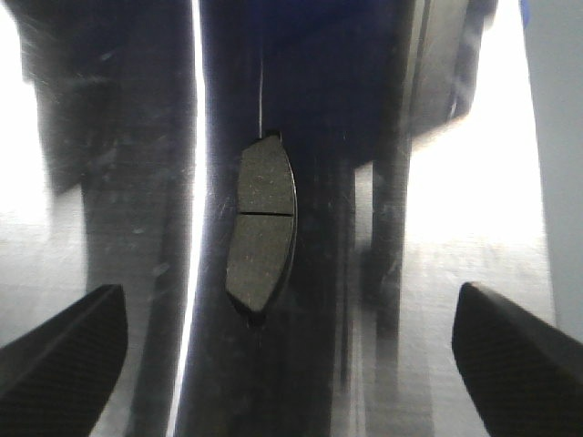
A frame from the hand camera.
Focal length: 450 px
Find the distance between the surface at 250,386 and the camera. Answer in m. 0.226 m or so.
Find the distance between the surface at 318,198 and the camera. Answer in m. 0.260 m or so.
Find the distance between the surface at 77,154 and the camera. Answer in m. 0.282 m or so.
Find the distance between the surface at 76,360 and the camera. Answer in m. 0.094 m or so.
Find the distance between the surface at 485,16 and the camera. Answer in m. 0.296 m or so.
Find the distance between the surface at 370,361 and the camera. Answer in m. 0.226 m or so.
